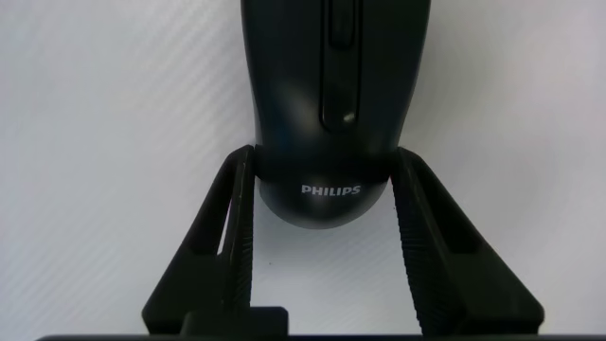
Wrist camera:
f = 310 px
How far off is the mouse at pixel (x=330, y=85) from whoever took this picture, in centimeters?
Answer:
around 9.1 centimeters
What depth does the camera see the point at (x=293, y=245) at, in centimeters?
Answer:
around 15.8 centimeters
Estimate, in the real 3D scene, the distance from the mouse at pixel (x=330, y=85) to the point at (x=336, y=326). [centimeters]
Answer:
around 15.6 centimeters
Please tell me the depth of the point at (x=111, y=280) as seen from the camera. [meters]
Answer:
around 0.163 meters
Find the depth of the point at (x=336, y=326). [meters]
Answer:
around 0.187 meters
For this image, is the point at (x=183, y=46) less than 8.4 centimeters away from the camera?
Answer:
no
